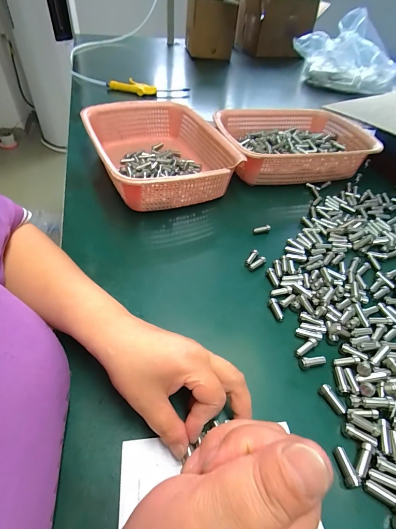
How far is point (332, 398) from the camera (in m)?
0.266
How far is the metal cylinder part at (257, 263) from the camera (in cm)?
39.0
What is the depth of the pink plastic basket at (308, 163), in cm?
59.3
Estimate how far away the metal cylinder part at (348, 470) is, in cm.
23.1
